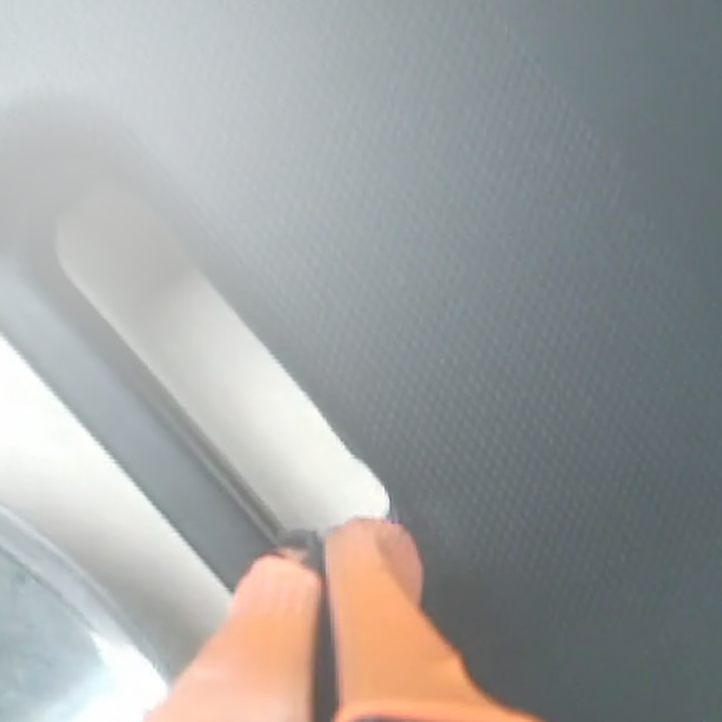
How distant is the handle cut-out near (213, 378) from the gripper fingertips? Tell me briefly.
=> I estimate 8.9 centimeters.
